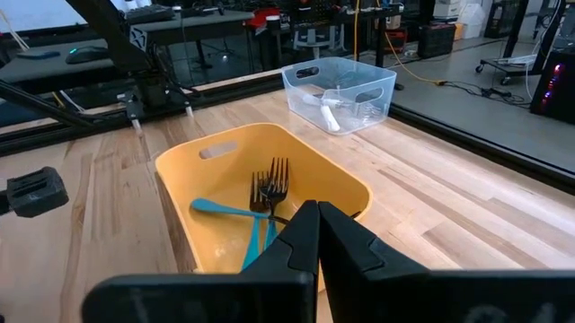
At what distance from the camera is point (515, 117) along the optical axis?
2.45m

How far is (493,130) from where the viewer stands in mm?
2296

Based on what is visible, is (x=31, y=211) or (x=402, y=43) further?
(x=402, y=43)

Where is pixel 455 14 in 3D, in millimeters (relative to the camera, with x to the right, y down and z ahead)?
(2774, -2524, 4943)

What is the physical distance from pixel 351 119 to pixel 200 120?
1.003 feet

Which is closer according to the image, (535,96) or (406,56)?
(535,96)

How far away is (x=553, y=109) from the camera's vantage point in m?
2.39

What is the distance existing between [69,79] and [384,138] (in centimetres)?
91.4

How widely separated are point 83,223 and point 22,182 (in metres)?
0.11

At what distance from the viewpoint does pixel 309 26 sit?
7.664 feet

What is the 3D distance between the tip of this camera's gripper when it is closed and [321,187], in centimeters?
19.1

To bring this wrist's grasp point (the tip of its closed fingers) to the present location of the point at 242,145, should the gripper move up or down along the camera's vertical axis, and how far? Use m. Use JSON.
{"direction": "up", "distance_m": 0.038}

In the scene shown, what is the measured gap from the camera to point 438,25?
13.885 ft

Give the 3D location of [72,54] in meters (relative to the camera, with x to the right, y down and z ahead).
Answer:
(-0.664, -0.324, 0.866)

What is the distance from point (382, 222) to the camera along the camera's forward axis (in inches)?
12.31

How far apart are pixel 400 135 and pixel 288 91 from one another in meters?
0.23

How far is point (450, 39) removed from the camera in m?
4.33

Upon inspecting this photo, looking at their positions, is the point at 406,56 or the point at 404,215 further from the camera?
the point at 406,56

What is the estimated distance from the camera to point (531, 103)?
2.56 m

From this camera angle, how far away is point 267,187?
13.37 inches

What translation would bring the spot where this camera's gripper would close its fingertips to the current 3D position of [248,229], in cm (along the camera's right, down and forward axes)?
(-5.9, 5.4, 20.6)

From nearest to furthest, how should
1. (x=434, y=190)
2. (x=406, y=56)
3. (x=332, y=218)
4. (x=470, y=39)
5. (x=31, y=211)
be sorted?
1. (x=332, y=218)
2. (x=31, y=211)
3. (x=434, y=190)
4. (x=406, y=56)
5. (x=470, y=39)

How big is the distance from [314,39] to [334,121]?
10.845ft

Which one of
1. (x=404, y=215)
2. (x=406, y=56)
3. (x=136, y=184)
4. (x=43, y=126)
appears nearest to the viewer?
(x=404, y=215)

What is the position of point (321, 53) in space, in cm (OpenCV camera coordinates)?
(34.7, -133.7, 357.9)

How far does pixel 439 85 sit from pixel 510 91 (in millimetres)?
671

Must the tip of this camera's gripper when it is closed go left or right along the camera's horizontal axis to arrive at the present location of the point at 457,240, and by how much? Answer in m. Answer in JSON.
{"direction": "right", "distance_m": 0.151}
